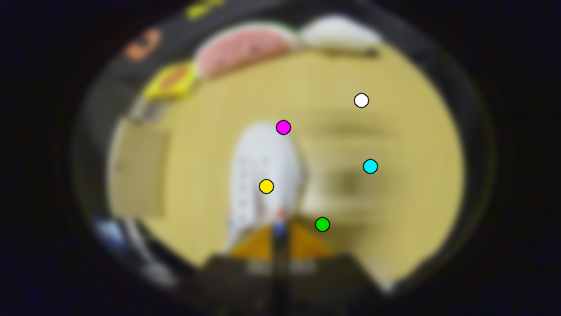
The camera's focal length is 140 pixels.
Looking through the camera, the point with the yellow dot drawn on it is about 0.144 m away.
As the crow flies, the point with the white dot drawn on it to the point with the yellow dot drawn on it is 0.207 m.
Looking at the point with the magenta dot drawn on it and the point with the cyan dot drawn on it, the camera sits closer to the point with the cyan dot drawn on it.
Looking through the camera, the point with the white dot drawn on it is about 0.183 m away.
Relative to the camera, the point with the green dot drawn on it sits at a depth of 0.156 m.
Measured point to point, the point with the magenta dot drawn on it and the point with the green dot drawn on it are 0.161 m apart.
